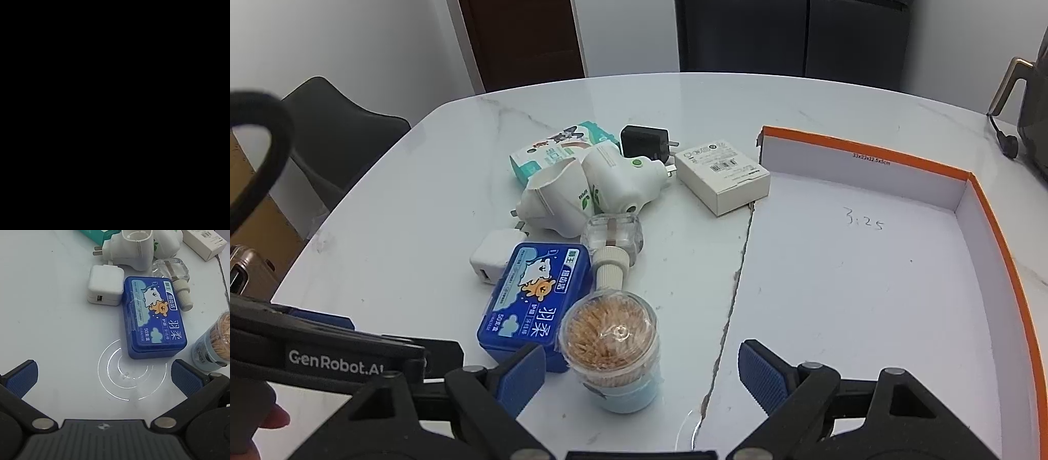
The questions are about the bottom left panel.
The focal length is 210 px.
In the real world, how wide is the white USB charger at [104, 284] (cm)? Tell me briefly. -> Best guess: 4 cm.
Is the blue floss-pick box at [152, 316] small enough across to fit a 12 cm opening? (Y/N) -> Y
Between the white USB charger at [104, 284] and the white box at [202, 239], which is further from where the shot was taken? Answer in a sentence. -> I'd go with the white box.
